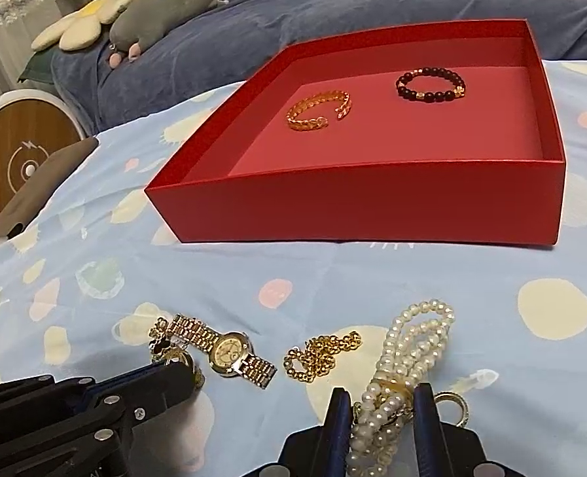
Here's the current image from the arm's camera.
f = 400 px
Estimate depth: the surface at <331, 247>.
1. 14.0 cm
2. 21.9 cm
2. 21.9 cm
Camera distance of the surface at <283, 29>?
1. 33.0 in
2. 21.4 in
1. 33.0 in
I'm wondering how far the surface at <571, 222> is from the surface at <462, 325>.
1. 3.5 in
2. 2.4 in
1. 3.5 in
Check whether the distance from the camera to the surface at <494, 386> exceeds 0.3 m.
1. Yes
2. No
2. No
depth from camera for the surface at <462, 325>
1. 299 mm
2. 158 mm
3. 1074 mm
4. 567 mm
2. 158 mm
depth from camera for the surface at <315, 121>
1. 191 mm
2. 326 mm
2. 326 mm
